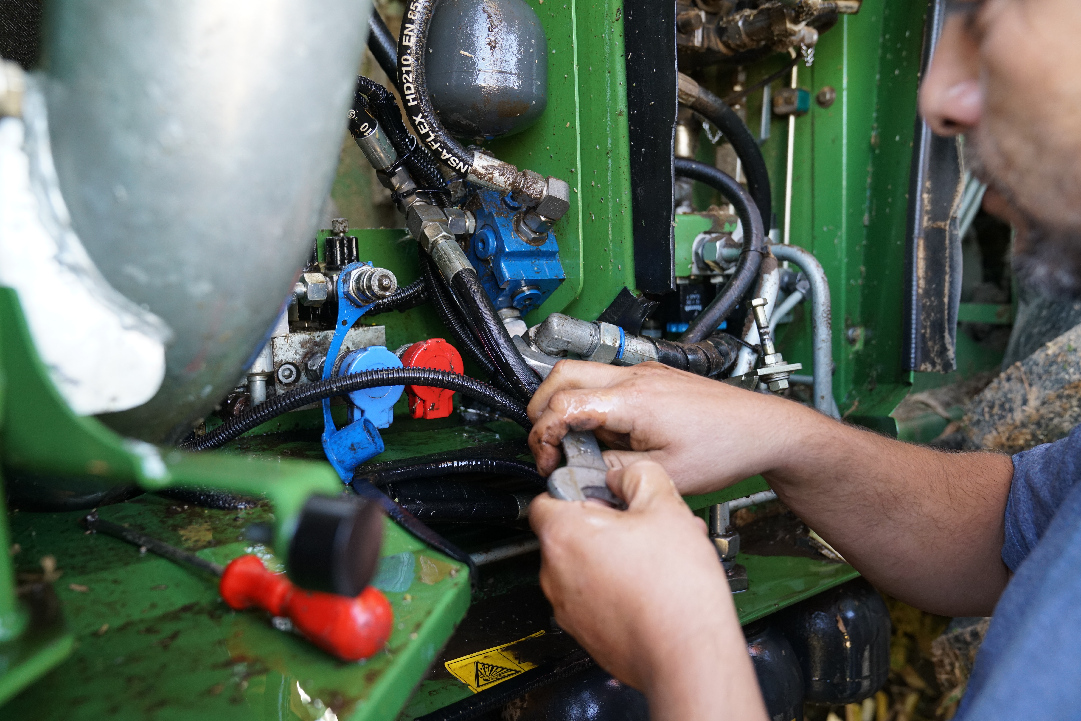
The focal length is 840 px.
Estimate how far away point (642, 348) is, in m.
0.646
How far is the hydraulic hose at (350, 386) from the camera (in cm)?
60.5
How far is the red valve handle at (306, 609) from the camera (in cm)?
40.5
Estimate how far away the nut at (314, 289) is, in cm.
68.0
